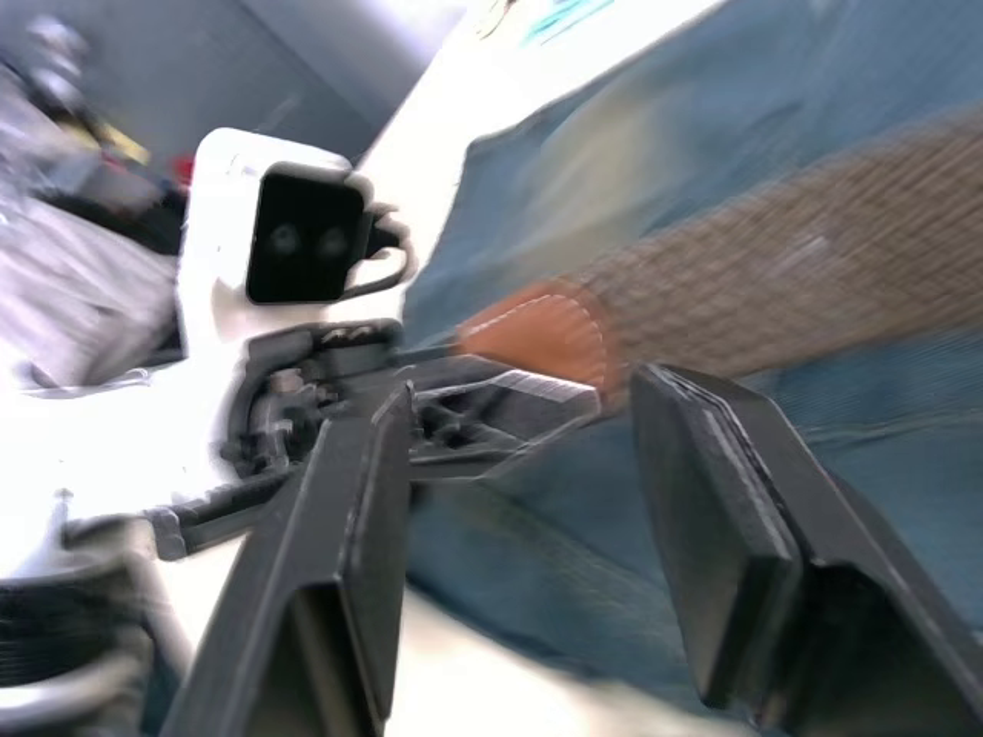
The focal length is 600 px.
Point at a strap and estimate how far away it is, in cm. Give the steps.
Position in the image: (851, 252)
Opposite edges: (716, 209), (766, 367)
Size in pixels = √((766 - 716)² + (367 - 209)²) = 166 px
Actual size ≈ 3.7 cm
Depth = focal length × actual size / size in pixels = 600 × 3.7 / 166 = 13.4 cm
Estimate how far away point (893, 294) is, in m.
0.126
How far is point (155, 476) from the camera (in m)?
0.200
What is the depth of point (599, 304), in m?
0.140
